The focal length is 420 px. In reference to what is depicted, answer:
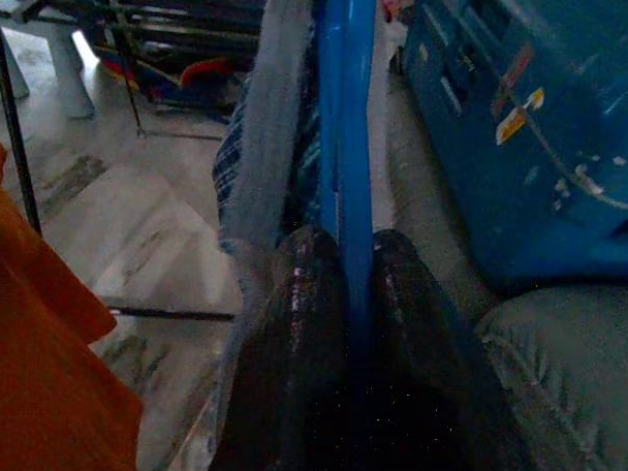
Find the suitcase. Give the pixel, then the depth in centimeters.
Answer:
[533,123], 36.9 centimeters

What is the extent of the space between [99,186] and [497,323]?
3.401 feet

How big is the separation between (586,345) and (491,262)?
128 millimetres

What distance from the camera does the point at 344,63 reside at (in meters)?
0.10

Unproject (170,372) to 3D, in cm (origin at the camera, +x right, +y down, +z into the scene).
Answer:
(-28.0, 26.8, 82.1)

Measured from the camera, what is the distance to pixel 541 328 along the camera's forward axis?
34.6cm

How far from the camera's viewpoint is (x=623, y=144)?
28.9 cm

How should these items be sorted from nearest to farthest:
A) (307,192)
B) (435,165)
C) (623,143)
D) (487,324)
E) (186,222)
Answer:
(307,192) → (623,143) → (487,324) → (435,165) → (186,222)

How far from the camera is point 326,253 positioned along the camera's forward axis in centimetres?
7.7

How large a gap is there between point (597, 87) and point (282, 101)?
294 mm

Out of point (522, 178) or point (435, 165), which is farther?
point (435, 165)

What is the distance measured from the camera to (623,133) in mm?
289

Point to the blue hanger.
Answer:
(345, 104)

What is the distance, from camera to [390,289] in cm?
6.8

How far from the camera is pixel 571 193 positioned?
1.067 feet

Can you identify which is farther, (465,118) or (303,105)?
(465,118)

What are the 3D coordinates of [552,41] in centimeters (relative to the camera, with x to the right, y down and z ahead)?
(21.3, -17.3, 36.8)

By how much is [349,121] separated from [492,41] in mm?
434

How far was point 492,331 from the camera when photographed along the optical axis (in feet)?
1.30
